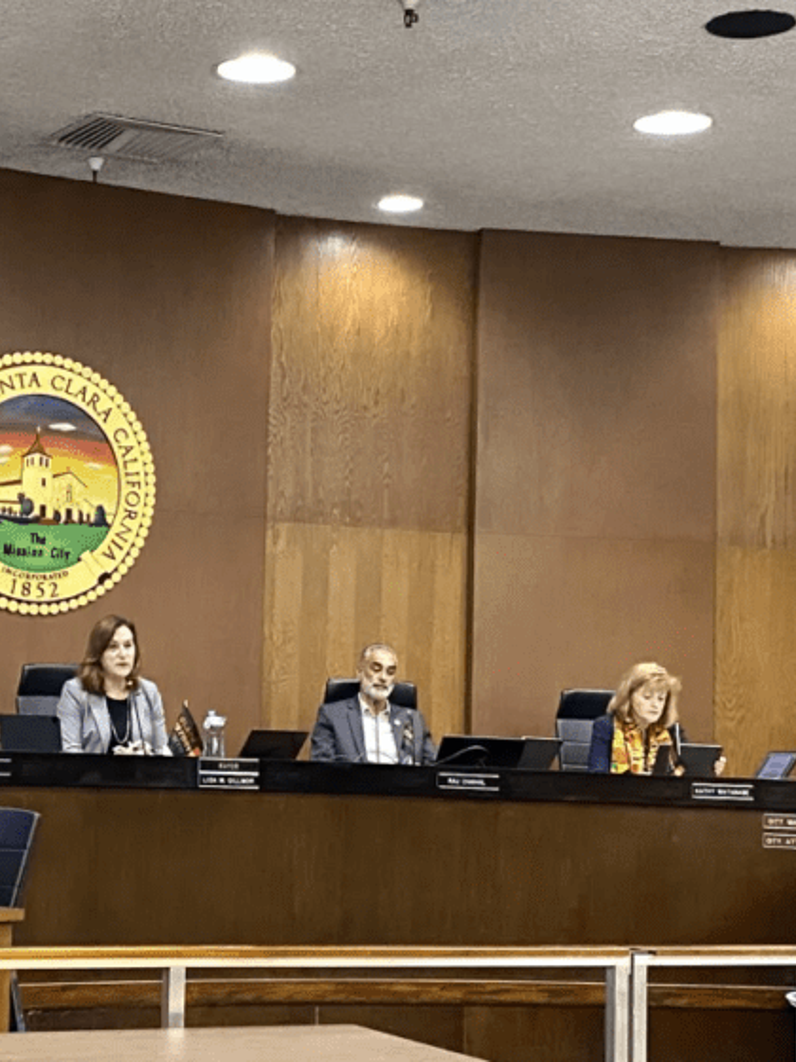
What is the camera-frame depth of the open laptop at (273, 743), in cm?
747.7
